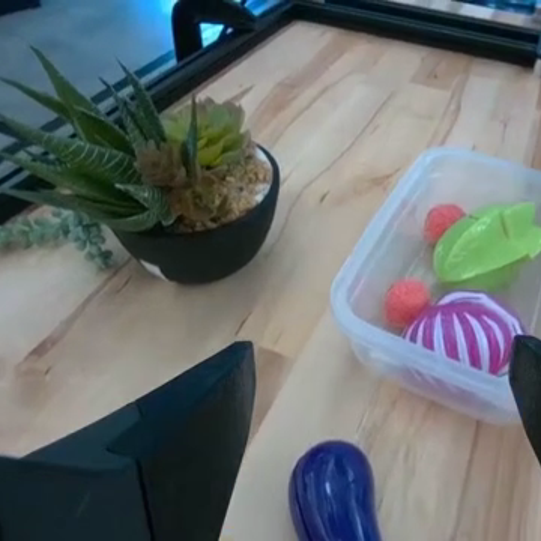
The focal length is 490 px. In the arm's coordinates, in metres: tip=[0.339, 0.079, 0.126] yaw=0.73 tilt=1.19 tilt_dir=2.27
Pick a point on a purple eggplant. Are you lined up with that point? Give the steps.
Purple eggplant: pixel (334, 492)
Spot straight below the gripper: below the image
Error right in the image ≈ -0.003 m
Error up in the image ≈ 0.016 m
Image right, in the arm's axes = (cos(yaw), sin(yaw)) = (cos(0.73), sin(0.73)) = (0.745, 0.667)
Image up, in the arm's axes = (-sin(yaw), cos(yaw)) = (-0.667, 0.745)
Move = error right × image right + error up × image up = -0.003 × (0.745, 0.667) + 0.016 × (-0.667, 0.745) = (-0.013, 0.010) m
Goal = tip + move = (0.339, 0.079) + (-0.013, 0.010) = (0.326, 0.089) m
Length of the move = √((-0.013)² + 0.010²) = 0.016 m
Lined up (within 0.02 m)? 0.016 < 0.02, so yes
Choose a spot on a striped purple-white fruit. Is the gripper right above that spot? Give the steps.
Striped purple-white fruit: pixel (465, 331)
Spot straight below the gripper: below the image
Error right in the image ≈ 0.056 m
Error up in the image ≈ 0.085 m
Image right, in the arm's axes = (cos(yaw), sin(yaw)) = (cos(0.73), sin(0.73)) = (0.745, 0.667)
Image up, in the arm's axes = (-sin(yaw), cos(yaw)) = (-0.667, 0.745)
Move = error right × image right + error up × image up = 0.056 × (0.745, 0.667) + 0.085 × (-0.667, 0.745) = (-0.015, 0.101) m
Goal = tip + move = (0.339, 0.079) + (-0.015, 0.101) = (0.324, 0.180) m
Length of the move = √((-0.015)² + 0.101²) = 0.102 m
Lined up (within 0.02 m)? 0.102 ≥ 0.02, so no
